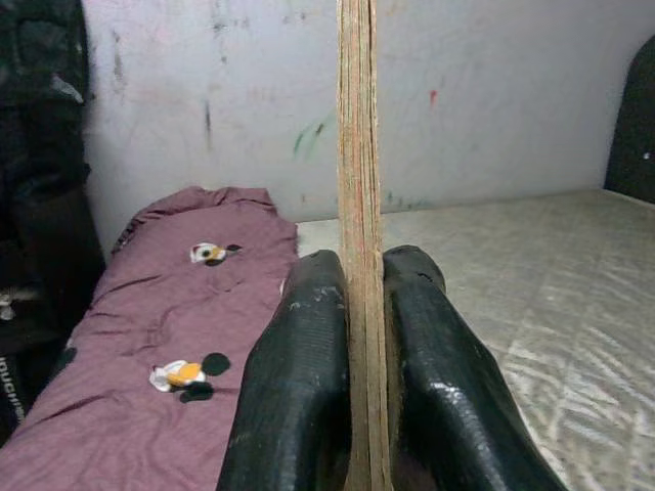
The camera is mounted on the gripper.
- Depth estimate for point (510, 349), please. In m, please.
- Roughly 0.748m.
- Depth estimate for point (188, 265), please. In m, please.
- Roughly 1.048m.
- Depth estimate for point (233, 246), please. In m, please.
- Roughly 1.137m.
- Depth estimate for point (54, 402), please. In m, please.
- Roughly 0.671m.
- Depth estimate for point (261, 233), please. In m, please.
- Roughly 1.171m.
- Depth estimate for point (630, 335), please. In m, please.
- Roughly 0.765m.
